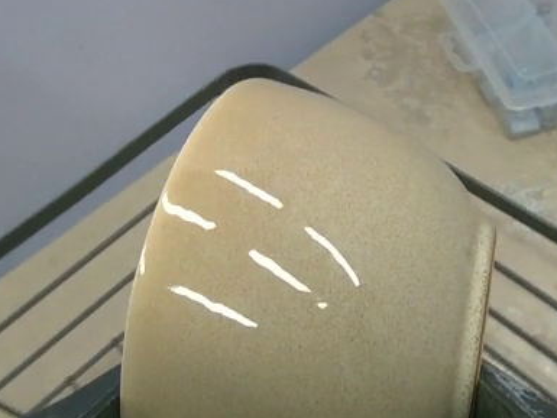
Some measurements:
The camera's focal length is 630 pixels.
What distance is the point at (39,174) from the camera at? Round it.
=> 0.45 m.
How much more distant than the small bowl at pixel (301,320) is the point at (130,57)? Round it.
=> 0.34 m.
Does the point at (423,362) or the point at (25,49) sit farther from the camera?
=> The point at (25,49).
